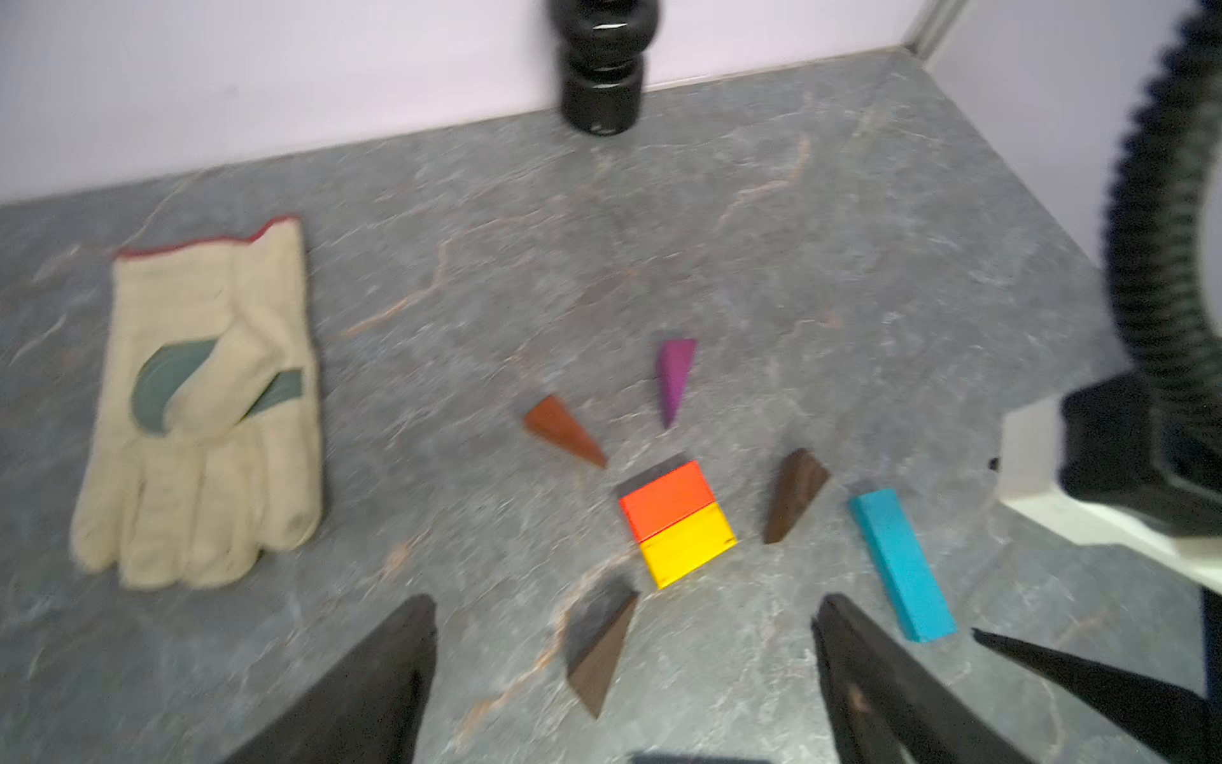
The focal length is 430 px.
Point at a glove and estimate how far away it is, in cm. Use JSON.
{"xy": [201, 486], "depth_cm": 27.3}
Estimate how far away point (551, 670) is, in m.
0.26
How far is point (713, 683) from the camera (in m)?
0.27
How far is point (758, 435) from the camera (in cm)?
33.3
